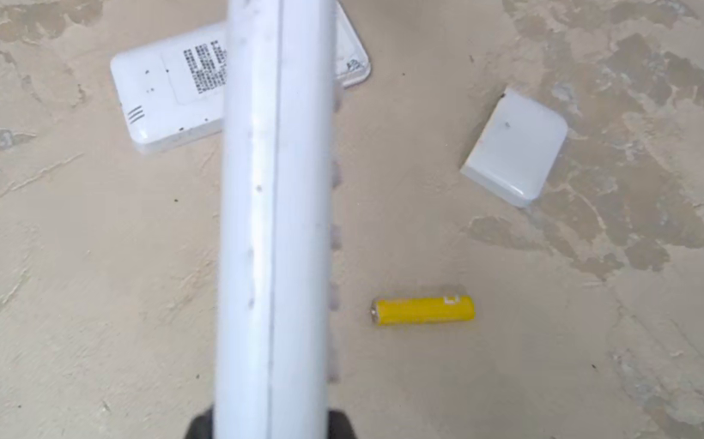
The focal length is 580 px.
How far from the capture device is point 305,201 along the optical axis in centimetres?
7.9

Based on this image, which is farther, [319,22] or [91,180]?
[91,180]

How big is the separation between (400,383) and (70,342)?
13.9 centimetres

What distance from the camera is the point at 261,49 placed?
77 mm

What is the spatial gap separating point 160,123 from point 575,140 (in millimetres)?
212

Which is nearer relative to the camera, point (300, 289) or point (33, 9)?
point (300, 289)

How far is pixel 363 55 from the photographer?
305 mm

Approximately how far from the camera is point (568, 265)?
29.4cm

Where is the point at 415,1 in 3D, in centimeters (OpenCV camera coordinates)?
(3.6, -12.1, 33.5)

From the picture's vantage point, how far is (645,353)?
0.938ft

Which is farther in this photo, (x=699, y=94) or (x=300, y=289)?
(x=699, y=94)

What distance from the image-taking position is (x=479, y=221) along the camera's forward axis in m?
0.293

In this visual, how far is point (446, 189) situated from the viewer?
29.6 centimetres

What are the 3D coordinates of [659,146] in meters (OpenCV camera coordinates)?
(0.156, -0.039, 0.327)

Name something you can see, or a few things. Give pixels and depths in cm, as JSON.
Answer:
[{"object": "raised remote", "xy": [280, 117], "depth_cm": 7.7}]

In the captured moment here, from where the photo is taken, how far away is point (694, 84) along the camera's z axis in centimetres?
34.6

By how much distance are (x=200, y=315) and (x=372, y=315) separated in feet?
0.244

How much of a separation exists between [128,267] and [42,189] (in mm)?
57
